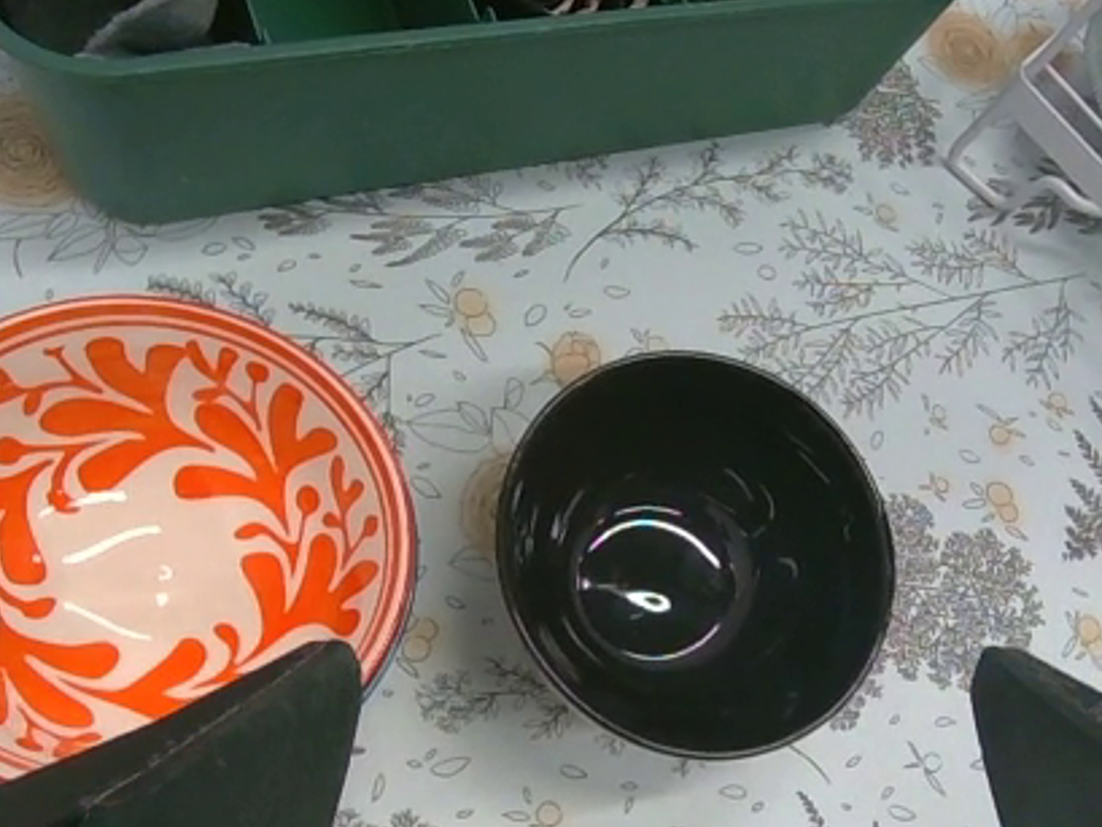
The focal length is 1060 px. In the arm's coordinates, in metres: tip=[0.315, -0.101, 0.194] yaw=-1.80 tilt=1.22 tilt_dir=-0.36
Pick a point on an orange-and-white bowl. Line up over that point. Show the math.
Orange-and-white bowl: pixel (117, 502)
Where the gripper would land: (465, 782)
Error right in the picture ≈ -0.098 m
Error up in the picture ≈ 0.062 m
Picture right, in the arm's axes = (cos(yaw), sin(yaw)) = (cos(-1.80), sin(-1.80)) = (-0.227, -0.974)
Picture up, in the arm's axes = (-sin(yaw), cos(yaw)) = (0.974, -0.227)
Move = error right * picture right + error up * picture up = -0.098 * (-0.227, -0.974) + 0.062 * (0.974, -0.227) = (0.083, 0.081) m
New position = tip + move = (0.315, -0.101) + (0.083, 0.081) = (0.398, -0.020) m
Distance to move = sqrt(0.083^2 + 0.081^2) = 0.116 m
Lined up already (within 0.02 m)? 0.116 >= 0.02, so no
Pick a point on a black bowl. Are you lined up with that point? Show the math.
Black bowl: pixel (691, 523)
Where the gripper would land: (465, 782)
Error right in the picture ≈ 0.061 m
Error up in the picture ≈ 0.079 m
Picture right, in the arm's axes = (cos(yaw), sin(yaw)) = (cos(-1.80), sin(-1.80)) = (-0.227, -0.974)
Picture up, in the arm's axes = (-sin(yaw), cos(yaw)) = (0.974, -0.227)
Move = error right * picture right + error up * picture up = 0.061 * (-0.227, -0.974) + 0.079 * (0.974, -0.227) = (0.063, -0.077) m
New position = tip + move = (0.315, -0.101) + (0.063, -0.077) = (0.378, -0.178) m
Distance to move = sqrt(0.063^2 + (-0.077)^2) = 0.099 m
Lined up (within 0.02 m)? 0.099 >= 0.02, so no
